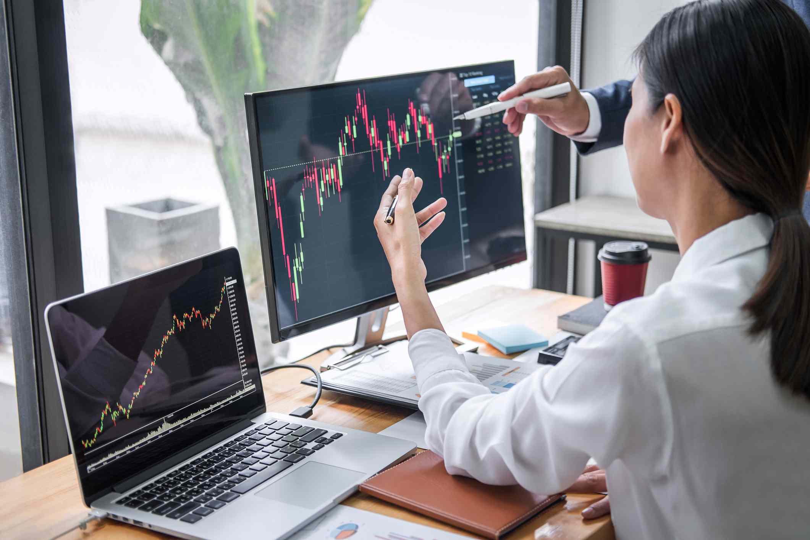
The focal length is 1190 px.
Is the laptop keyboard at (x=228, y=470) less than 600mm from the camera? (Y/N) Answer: N.
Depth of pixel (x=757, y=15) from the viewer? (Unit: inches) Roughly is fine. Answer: 50in.
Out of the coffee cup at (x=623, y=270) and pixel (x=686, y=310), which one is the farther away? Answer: The coffee cup at (x=623, y=270).
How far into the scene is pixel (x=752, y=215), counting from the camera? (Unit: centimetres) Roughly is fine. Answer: 129cm.
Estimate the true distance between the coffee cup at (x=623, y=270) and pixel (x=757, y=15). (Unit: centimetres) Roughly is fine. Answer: 69cm.
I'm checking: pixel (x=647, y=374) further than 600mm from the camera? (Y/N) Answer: Y.
